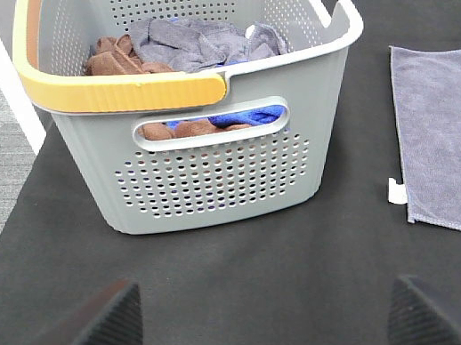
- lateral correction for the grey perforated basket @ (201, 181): left
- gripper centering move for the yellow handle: left 0.076 meters, up 0.031 meters
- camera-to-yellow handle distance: 0.296 meters
